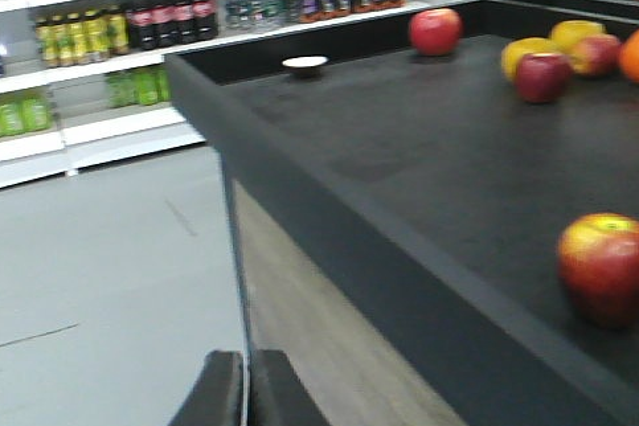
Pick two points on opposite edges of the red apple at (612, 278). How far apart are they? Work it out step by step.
Actual size ≈ 8.7 cm
Opposite edges: (612, 213), (612, 327)
Apparent size = 327 − 213 = 114 px
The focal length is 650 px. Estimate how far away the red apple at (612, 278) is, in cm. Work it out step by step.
Distance = focal length × actual size / apparent size = 650 × 8.7 / 114 = 49.6 cm
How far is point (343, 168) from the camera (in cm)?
85.2
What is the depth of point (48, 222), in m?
2.499
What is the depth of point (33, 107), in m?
2.939
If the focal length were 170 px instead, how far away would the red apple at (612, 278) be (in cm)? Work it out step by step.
Distance = focal length × actual size / apparent size = 170 × 8.7 / 114 = 13.0 cm
